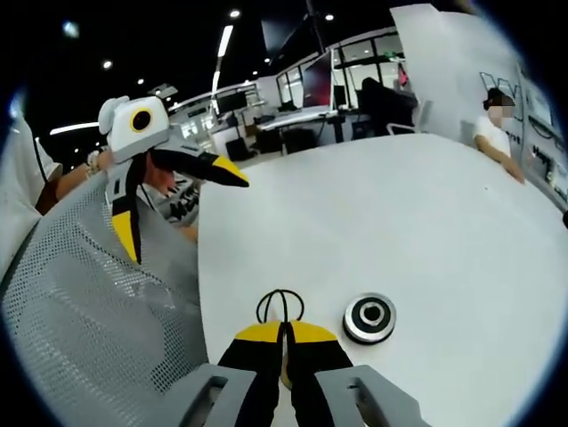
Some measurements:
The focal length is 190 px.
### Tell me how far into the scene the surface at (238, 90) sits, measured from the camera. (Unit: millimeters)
4109

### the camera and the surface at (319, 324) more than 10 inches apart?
no

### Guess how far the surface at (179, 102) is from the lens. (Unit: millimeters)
3778

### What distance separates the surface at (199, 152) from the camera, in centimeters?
19.4

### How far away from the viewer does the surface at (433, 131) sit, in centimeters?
138.4

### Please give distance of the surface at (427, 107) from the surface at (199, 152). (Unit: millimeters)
2235

